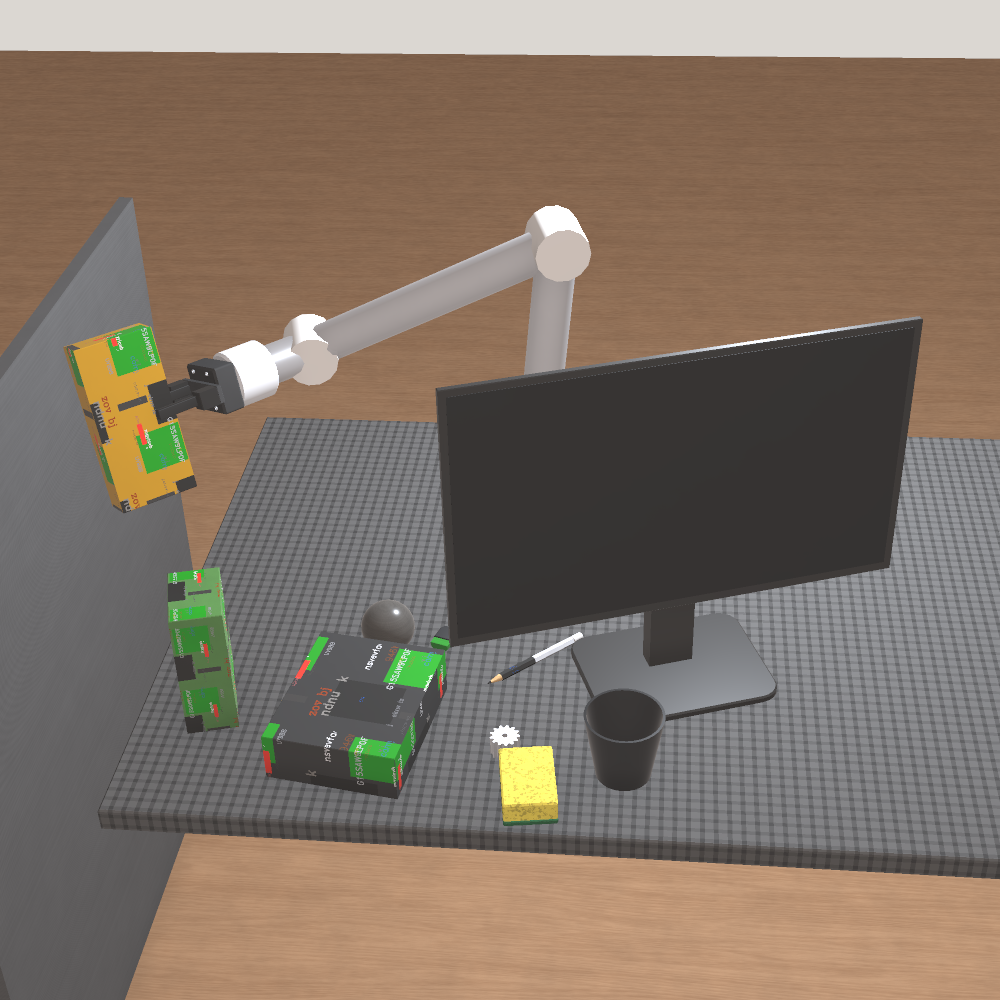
the plug near (x=441, y=639)/the spot at pixel (x=569, y=396) farther from lens - The plug near (x=441, y=639)
the sponge near (x=528, y=786) to the plug near (x=441, y=639) straight line - 0.30 m
depth reading for the sponge near (x=528, y=786) - 1.75 m
distance the box near (x=129, y=416) to the spot at pixel (x=706, y=594) - 0.71 m
excess range of the spot at pixel (x=586, y=355) relative to the box near (x=129, y=416) - 2.20 m
the spot at pixel (x=411, y=653) range from camera - 1.90 m
depth at the spot at pixel (x=706, y=594) - 1.90 m
